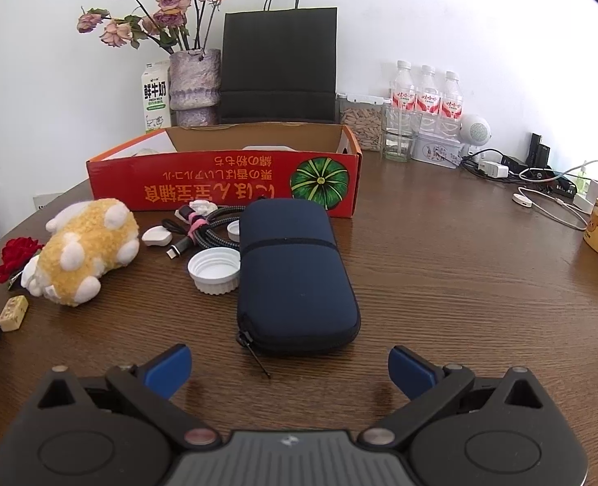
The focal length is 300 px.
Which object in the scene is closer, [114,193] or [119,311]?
[119,311]

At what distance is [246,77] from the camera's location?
60.7 cm

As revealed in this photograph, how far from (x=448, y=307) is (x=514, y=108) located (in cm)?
77.0

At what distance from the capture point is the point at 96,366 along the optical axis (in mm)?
146

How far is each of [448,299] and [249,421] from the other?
17.1cm

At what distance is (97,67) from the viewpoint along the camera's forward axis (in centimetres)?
69.5

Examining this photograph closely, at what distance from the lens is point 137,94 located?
29.26 inches

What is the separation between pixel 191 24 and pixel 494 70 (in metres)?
0.769

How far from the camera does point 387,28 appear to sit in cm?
59.4

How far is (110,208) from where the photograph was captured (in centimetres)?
21.1

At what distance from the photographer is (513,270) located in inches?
10.08

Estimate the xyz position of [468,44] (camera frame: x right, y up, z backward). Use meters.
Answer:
(0.435, 0.527, -0.570)

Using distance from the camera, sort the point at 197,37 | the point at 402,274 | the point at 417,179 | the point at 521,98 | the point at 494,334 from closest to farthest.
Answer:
1. the point at 494,334
2. the point at 402,274
3. the point at 417,179
4. the point at 197,37
5. the point at 521,98

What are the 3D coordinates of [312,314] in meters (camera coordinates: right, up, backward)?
(0.007, -0.038, -0.160)

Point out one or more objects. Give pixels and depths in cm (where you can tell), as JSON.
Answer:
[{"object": "coiled cable", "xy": [209, 230]}, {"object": "navy zip pouch", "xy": [295, 275], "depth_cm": 18.0}, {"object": "white cap", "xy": [214, 273], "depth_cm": 21.0}]

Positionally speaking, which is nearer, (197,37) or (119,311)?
(119,311)

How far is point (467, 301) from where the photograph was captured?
0.703 ft

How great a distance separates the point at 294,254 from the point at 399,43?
70.6 cm
